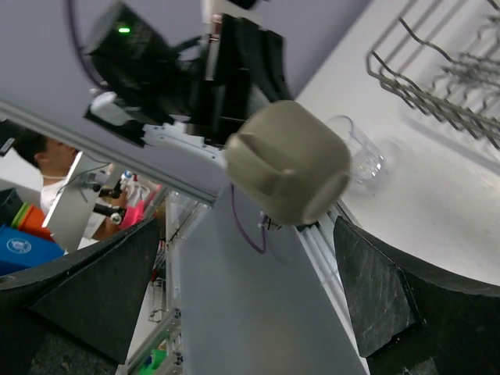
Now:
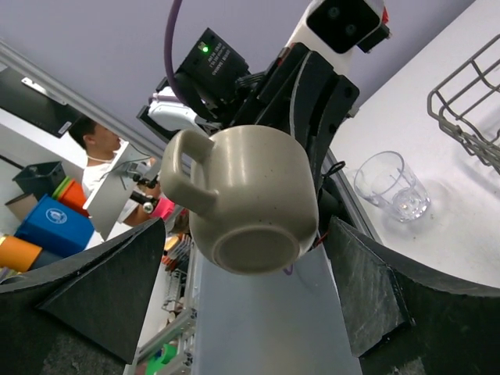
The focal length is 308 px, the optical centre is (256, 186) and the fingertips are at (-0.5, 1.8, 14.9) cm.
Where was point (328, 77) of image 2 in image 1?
[260, 37]
